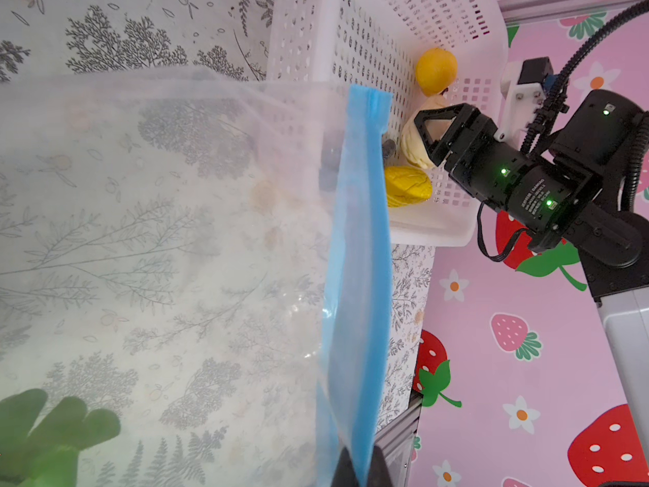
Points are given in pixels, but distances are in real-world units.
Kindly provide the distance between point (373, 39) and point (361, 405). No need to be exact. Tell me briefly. Looks like 0.41 m.
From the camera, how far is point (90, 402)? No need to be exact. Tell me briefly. Roughly 0.25 m.
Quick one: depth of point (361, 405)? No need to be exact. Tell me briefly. Its depth is about 0.08 m.
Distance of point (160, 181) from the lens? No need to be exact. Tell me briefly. It's about 0.27 m away.
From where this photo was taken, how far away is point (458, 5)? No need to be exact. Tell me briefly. About 0.39 m from the camera.
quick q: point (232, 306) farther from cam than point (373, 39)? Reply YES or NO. NO
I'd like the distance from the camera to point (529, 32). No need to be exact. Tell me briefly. Depth: 0.61 m.
